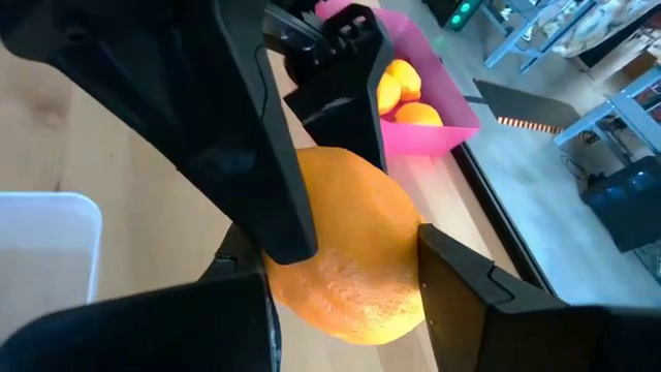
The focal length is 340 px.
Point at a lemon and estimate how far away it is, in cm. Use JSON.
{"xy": [346, 274], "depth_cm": 9.2}
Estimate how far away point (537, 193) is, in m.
2.238
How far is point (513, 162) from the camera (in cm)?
233.6
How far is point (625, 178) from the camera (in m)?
2.279
